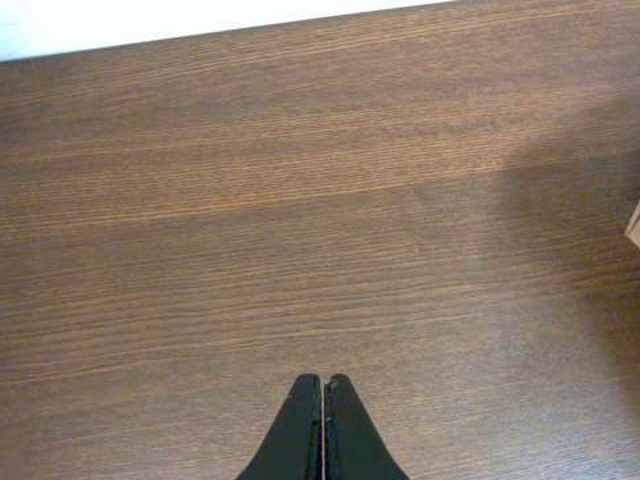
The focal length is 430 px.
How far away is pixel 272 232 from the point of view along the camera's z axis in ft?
1.086

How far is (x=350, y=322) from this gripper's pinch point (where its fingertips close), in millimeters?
227

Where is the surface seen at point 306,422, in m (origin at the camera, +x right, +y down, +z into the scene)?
(-0.002, 0.030, 0.070)

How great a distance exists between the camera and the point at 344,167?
33.8cm

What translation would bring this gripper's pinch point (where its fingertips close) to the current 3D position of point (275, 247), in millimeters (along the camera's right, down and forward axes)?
(-35, -28, 234)

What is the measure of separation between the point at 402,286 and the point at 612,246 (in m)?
0.166

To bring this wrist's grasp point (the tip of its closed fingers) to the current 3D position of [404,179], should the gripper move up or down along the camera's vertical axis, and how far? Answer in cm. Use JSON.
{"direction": "up", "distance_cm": 8.1}

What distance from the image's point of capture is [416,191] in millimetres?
334

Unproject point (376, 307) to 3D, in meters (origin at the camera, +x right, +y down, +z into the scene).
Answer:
(0.042, 0.050, 0.321)

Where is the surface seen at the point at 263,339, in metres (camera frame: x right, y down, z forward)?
(-0.041, 0.073, 0.319)

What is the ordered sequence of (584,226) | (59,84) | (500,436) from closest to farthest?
(500,436), (584,226), (59,84)

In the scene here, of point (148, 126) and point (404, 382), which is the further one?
point (148, 126)

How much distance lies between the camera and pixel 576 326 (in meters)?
0.316

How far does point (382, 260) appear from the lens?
0.326 m

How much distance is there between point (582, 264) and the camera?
323mm

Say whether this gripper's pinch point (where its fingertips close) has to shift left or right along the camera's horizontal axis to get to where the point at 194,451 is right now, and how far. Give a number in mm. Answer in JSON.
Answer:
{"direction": "left", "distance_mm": 91}

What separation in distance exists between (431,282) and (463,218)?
0.183 ft

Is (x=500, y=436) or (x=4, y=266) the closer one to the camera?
(x=500, y=436)

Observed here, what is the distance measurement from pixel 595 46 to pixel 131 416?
0.466 metres

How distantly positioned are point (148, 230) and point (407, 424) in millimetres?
240

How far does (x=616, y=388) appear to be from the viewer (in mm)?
309

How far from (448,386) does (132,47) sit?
0.365 meters

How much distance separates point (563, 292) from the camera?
320mm

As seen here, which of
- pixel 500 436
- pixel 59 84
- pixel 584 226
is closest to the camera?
pixel 500 436

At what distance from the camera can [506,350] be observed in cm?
31.5

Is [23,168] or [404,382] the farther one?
[23,168]

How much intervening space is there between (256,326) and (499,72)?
0.279 meters
